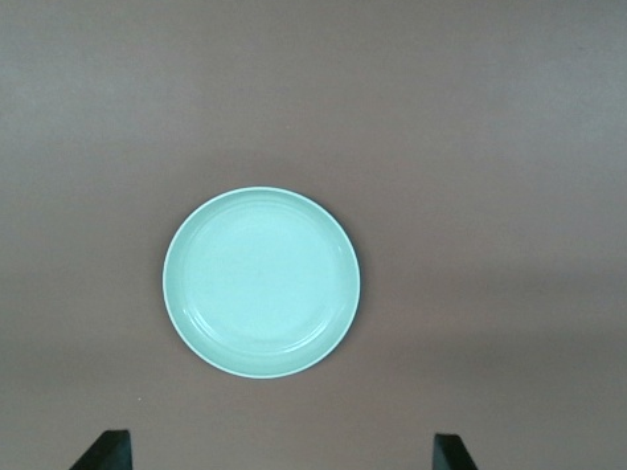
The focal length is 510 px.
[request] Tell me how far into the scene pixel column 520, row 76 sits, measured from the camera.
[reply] 51.3 centimetres
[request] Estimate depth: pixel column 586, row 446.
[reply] 56.7 centimetres
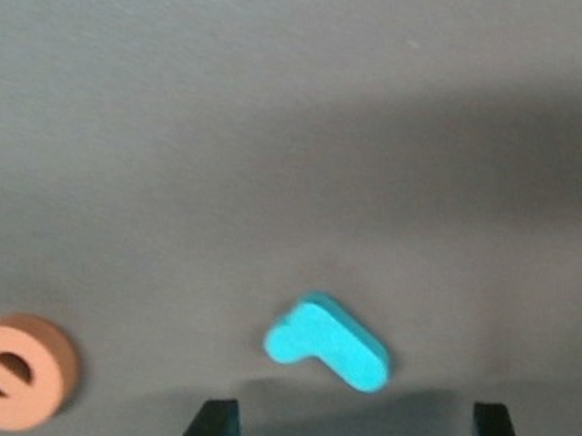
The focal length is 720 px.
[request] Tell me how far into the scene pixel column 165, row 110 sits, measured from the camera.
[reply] 15.9 centimetres
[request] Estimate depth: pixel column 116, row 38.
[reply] 15.7 centimetres
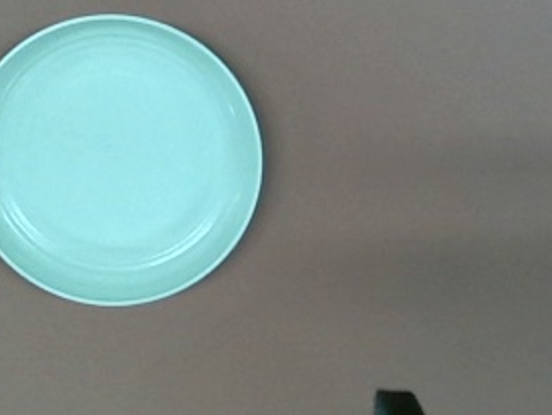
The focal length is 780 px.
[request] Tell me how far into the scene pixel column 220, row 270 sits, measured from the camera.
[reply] 56.4 centimetres
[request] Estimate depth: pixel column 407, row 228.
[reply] 57.0 centimetres
